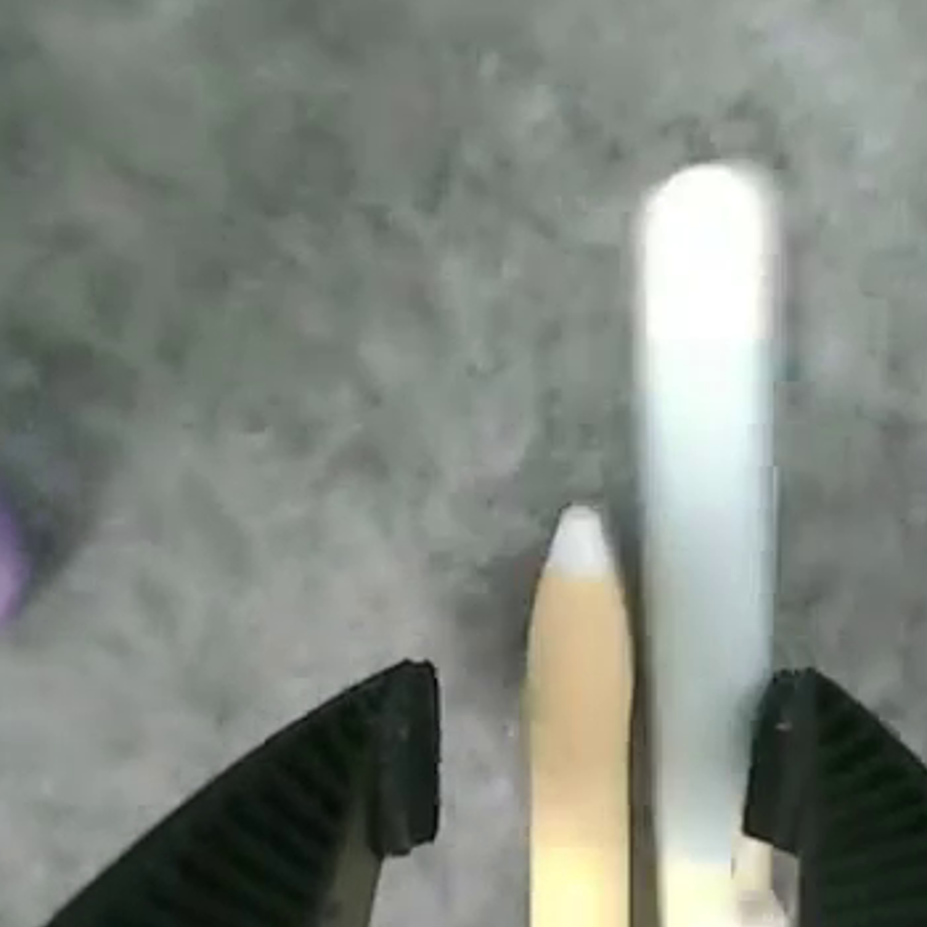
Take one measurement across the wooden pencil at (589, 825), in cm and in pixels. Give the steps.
True span ≈ 1.1 cm
Endpoints: (531, 824), (632, 826)
Span in the image = √((632 − 531)² + (826 − 824)²) = 101 px
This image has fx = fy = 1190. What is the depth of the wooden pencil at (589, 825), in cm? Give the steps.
Depth = focal length × true span ÷ span in the image = 1190 × 1.1 ÷ 101 = 13.0 cm
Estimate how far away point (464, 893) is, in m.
0.140
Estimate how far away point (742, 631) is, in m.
0.127
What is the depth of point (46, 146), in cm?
11.1
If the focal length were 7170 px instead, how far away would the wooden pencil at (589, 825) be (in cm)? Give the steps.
Depth = focal length × true span ÷ span in the image = 7170 × 1.1 ÷ 101 = 78.1 cm
